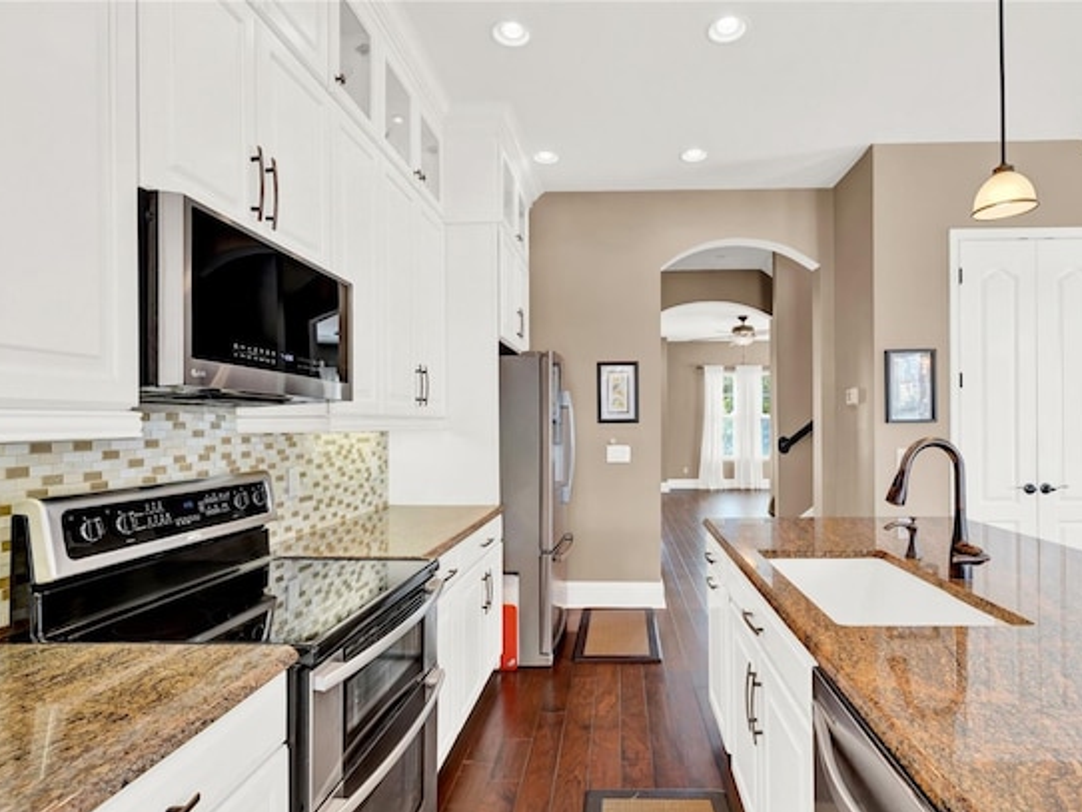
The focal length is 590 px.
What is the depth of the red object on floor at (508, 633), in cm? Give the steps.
Edge pixels: (511, 602), (509, 671)
True size ≈ 36.5 cm
Size in pixels = √((511 - 509)² + (671 - 602)²) = 69 px
Depth = focal length · true size / size in pixels = 590 · 36.5 / 69 = 312.1 cm
